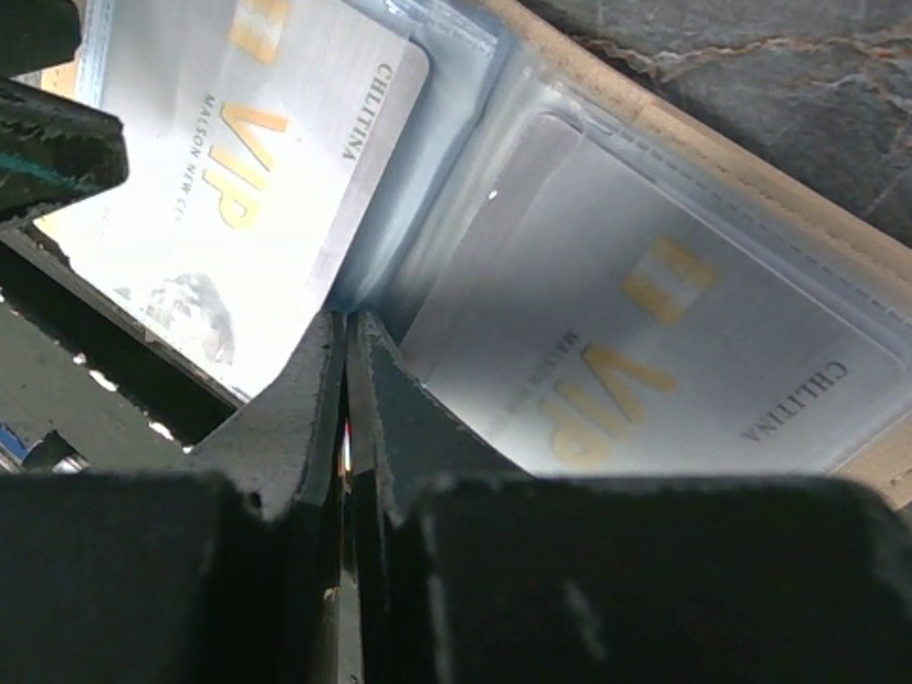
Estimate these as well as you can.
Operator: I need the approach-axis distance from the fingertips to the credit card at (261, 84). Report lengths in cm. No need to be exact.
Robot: Approx. 2 centimeters
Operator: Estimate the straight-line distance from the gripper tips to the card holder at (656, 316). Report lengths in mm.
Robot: Approx. 57 millimeters
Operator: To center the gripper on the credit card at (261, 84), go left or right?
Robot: Left
